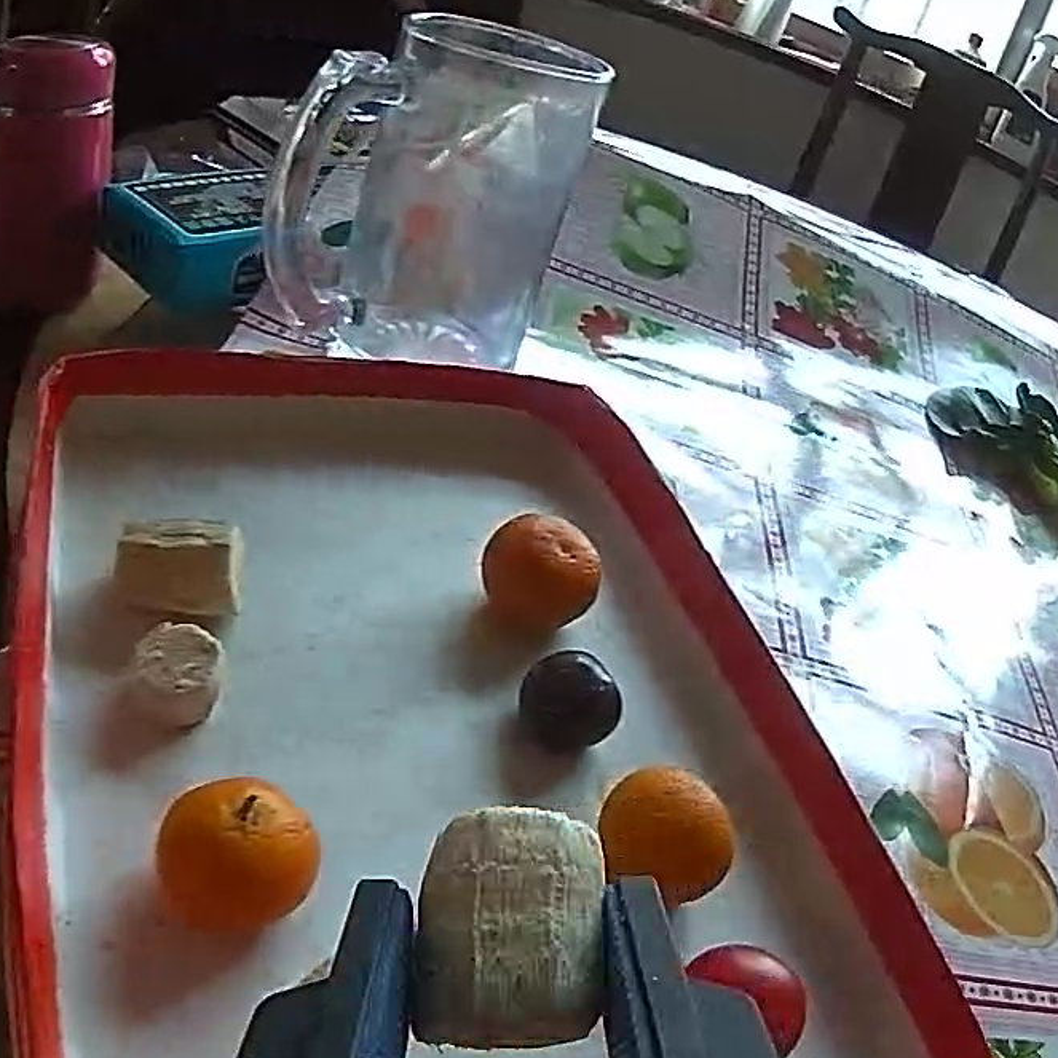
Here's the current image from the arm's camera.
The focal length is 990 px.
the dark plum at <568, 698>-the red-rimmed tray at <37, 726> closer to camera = the red-rimmed tray
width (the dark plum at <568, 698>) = 28 mm
